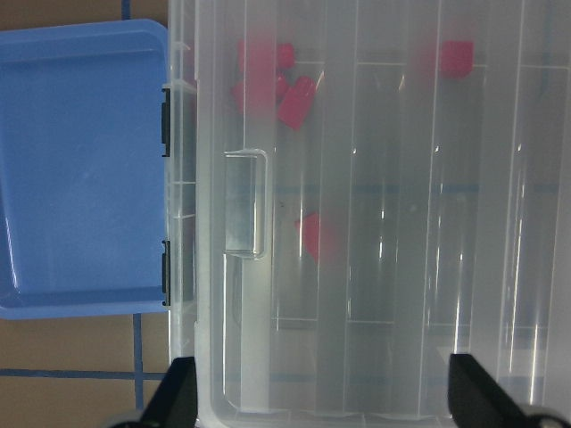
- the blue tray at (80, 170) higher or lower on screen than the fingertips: higher
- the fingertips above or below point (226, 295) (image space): below
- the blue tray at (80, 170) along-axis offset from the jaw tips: 34.5 cm
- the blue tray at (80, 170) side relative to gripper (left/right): left
